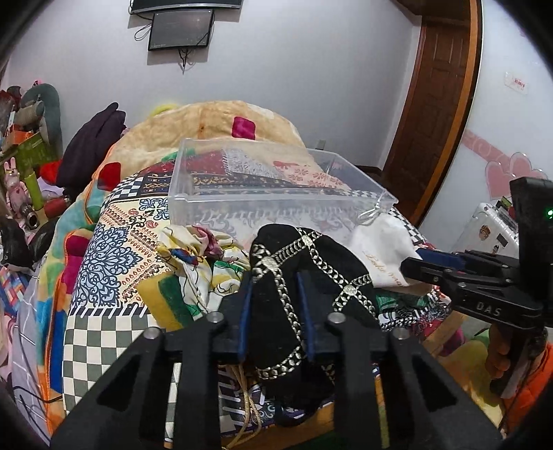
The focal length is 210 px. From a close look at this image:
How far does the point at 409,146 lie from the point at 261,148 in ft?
6.848

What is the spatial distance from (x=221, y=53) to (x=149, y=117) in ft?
2.182

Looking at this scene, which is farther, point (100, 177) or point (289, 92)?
point (289, 92)

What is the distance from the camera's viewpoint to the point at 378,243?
18.4cm

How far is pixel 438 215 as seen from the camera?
105.4cm

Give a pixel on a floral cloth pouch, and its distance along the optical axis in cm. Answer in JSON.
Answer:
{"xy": [200, 249], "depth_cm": 13.9}

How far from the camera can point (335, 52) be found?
1246mm

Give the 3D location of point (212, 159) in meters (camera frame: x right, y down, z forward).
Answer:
(-0.096, -0.094, 0.294)

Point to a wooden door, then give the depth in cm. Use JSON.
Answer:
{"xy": [431, 114], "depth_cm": 139.1}

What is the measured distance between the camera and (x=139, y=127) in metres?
0.592

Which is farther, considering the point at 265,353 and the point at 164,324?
the point at 164,324

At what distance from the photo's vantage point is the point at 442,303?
200 millimetres

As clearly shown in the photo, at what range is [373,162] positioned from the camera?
2177 mm

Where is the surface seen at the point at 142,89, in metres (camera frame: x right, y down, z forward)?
(-0.912, -0.903, 1.007)

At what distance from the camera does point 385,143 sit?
2.046m

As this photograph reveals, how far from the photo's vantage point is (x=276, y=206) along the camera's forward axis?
0.182 meters

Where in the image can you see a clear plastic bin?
(277, 187)

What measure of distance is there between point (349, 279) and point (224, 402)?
0.119 meters

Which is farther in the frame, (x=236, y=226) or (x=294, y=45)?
(x=294, y=45)

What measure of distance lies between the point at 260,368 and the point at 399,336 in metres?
0.062
